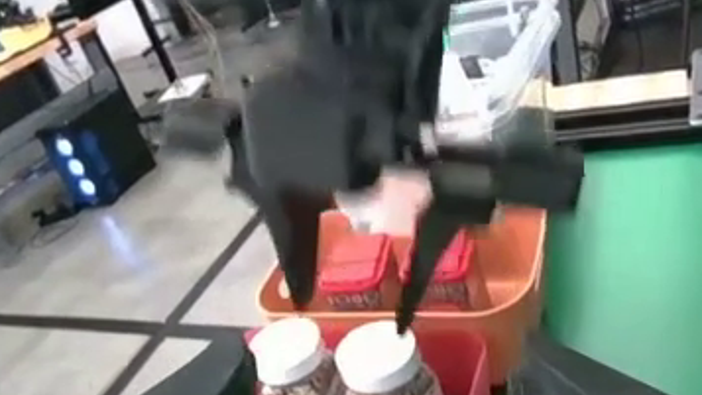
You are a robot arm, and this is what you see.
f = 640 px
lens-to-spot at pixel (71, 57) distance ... 3.9m
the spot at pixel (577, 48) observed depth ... 2.2m
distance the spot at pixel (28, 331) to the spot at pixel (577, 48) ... 2.4m
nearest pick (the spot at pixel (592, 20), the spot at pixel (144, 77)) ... the spot at pixel (592, 20)
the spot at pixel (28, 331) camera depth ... 2.5m
